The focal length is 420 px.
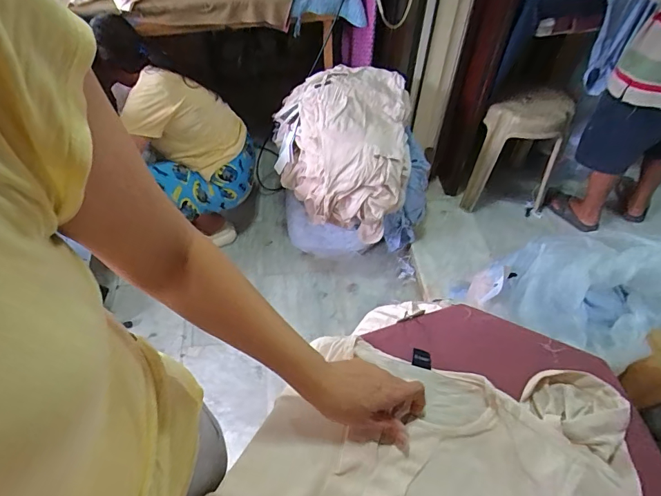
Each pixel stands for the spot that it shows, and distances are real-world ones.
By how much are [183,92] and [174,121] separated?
9.9cm

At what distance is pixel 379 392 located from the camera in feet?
1.55

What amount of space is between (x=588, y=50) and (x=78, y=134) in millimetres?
1734

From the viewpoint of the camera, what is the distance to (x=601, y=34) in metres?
1.40

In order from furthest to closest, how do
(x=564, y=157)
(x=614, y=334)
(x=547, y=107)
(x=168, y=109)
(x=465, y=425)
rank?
(x=564, y=157) → (x=547, y=107) → (x=168, y=109) → (x=614, y=334) → (x=465, y=425)

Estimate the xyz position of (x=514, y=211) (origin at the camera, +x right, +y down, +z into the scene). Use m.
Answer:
(0.754, -0.153, 1.828)

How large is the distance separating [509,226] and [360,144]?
0.75 metres

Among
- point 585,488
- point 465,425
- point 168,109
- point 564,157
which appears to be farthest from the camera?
point 564,157

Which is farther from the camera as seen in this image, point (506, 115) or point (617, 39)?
point (506, 115)

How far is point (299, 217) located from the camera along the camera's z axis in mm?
1680

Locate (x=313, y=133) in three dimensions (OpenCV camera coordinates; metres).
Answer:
(-0.056, -0.367, 1.354)

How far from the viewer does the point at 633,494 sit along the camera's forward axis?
0.45 m

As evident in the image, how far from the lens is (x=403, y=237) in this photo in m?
1.61

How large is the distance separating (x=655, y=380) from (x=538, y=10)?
1.12 m

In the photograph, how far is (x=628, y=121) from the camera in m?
1.45

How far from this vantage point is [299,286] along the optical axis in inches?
63.09

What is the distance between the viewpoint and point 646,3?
4.101 feet

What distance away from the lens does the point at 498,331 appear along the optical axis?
0.60m

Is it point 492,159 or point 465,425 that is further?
point 492,159

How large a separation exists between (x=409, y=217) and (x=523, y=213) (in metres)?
0.56

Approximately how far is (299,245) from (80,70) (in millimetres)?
1486

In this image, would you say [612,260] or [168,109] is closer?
[612,260]

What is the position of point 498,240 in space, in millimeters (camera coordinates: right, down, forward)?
(641, -31, 1695)
